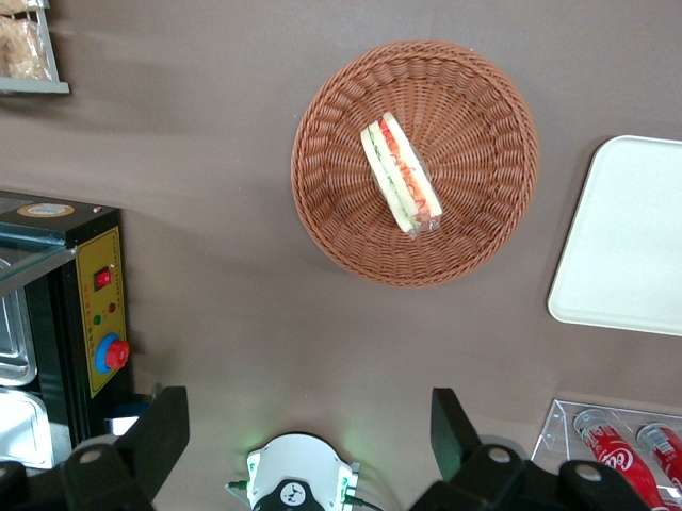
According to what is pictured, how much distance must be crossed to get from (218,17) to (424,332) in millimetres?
509

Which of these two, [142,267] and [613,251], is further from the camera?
[142,267]

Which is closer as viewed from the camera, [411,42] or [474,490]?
[474,490]

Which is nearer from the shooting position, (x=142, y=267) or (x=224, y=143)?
(x=224, y=143)

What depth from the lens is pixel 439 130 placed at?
1.655ft

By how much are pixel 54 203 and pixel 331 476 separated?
584 millimetres

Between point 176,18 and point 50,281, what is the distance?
0.349 metres

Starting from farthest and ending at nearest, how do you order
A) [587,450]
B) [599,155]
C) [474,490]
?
[587,450], [599,155], [474,490]

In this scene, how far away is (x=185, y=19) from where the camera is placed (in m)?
0.499

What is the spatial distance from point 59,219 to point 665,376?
0.889 meters

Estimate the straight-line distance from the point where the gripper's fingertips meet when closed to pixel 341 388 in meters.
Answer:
0.543

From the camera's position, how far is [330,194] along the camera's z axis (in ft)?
1.811

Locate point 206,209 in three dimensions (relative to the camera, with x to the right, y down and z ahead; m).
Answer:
(-0.195, -0.074, 0.584)

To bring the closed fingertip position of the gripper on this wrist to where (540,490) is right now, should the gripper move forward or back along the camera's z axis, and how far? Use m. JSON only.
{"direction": "back", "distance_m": 0.065}

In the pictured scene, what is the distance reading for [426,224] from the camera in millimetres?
440

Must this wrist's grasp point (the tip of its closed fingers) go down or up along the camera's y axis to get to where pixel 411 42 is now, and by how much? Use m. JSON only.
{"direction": "up", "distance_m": 0.287}

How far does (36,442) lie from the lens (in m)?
0.600

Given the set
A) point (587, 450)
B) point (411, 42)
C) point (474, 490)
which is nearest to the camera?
point (474, 490)

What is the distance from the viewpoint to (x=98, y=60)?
0.521 metres

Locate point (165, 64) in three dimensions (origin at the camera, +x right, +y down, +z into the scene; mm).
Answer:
(-225, -249, 518)

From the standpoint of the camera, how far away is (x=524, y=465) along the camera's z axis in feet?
0.331

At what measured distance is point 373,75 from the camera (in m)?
0.474

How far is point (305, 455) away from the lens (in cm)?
67.2

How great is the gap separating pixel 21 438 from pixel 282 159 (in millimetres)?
553

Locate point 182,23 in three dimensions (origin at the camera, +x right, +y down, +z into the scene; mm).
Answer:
(-197, -290, 501)

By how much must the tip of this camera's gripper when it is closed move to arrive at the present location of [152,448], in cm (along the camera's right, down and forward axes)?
(-4.4, 0.3, -4.3)

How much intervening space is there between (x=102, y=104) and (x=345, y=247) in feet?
1.218
